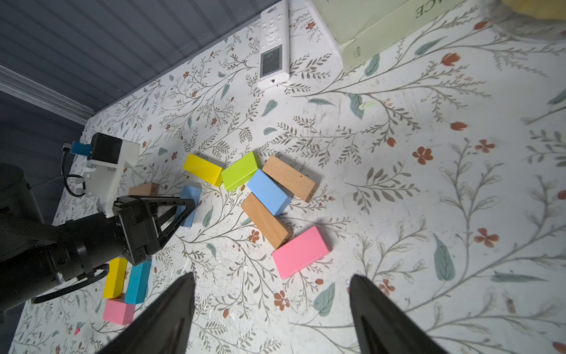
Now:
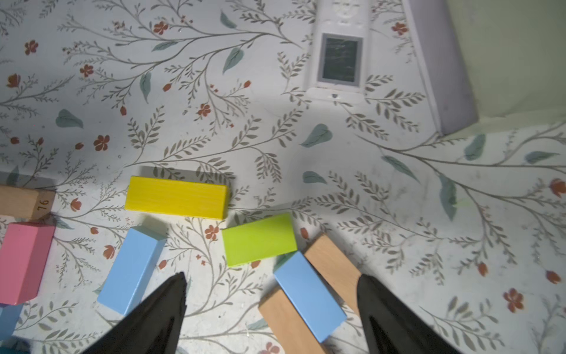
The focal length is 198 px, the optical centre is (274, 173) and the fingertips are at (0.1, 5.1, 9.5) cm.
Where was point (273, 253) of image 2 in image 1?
[246, 174]
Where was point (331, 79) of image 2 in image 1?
[267, 73]
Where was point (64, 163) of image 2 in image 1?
[161, 170]
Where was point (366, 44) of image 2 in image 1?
[285, 45]
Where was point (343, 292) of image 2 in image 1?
[291, 187]
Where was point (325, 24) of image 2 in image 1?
[261, 48]
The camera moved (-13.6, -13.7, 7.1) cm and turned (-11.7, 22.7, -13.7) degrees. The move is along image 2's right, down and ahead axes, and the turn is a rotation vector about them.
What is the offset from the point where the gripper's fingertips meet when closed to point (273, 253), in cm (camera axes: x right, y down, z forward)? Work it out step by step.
In image 1: (246, 174)
Lens distortion: small
With the camera's turn undone = (246, 174) rotated by (11.7, -22.7, 13.7) degrees = (161, 111)
Parallax in y = 111 - 253 = -142 px
Pixels from centre = 111 - 173 = -62 px
Depth = (focal length × move down - pixels from centre × move ahead) / parallax = (198 × (-13.7) - (-62) × 7.1) / (-142) = (-2712.6 - (-440.2)) / (-142) = -2272.4 / (-142) = 16.0 cm
Right of the camera ≈ -0.1 cm
Down from the camera ≈ 6.0 cm
Offset = (right, down, depth) - fingertips = (-0.1, 6.0, 16.0) - (0.1, 5.1, 9.5) = (-0.2, 0.9, 6.5) cm
Would closing now pinch that exact spot? no
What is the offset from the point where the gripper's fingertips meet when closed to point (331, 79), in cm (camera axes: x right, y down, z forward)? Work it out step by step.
In image 1: (267, 73)
Lens distortion: small
With the camera's turn undone = (267, 73) rotated by (11.7, -22.7, 13.7) degrees = (213, -5)
Parallax in x = 213 - 331 = -118 px
Pixels from centre = 213 - 274 = -61 px
Depth = (focal length × move right - pixels from centre × move ahead) / parallax = (198 × (-13.6) - (-61) × 7.1) / (-118) = (-2692.8 - (-433.1)) / (-118) = -2259.7 / (-118) = 19.1 cm
Right of the camera ≈ 5.5 cm
Down from the camera ≈ -8.5 cm
Offset = (right, down, depth) - fingertips = (5.5, -8.5, 19.1) - (0.1, 5.1, 9.5) = (5.4, -13.6, 9.6) cm
Would closing now pinch that exact spot? no
